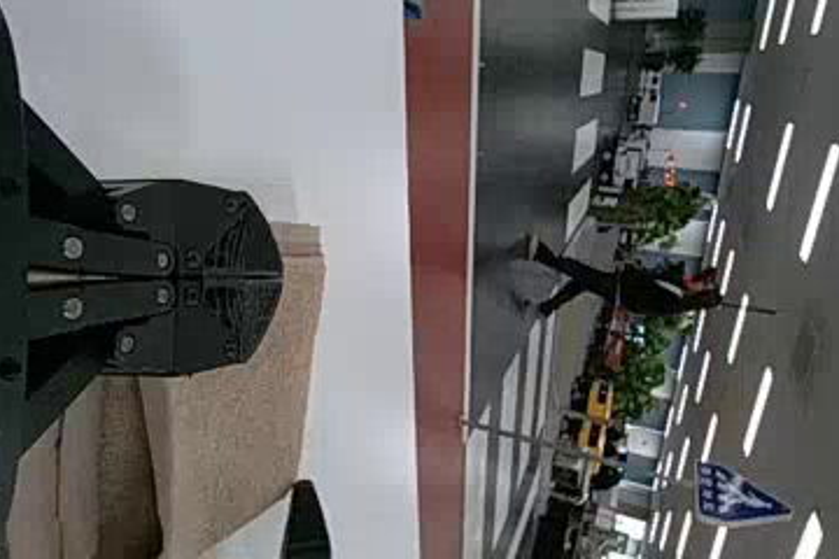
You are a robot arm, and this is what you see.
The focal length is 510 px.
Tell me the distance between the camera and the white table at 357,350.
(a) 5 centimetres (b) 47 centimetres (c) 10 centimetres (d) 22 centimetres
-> b
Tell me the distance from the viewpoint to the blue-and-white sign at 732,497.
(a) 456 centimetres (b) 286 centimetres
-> b
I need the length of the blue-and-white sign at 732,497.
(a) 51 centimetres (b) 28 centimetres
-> a
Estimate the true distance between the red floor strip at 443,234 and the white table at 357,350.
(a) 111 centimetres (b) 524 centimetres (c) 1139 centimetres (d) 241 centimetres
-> d
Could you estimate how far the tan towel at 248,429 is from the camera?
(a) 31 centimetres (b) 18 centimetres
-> a
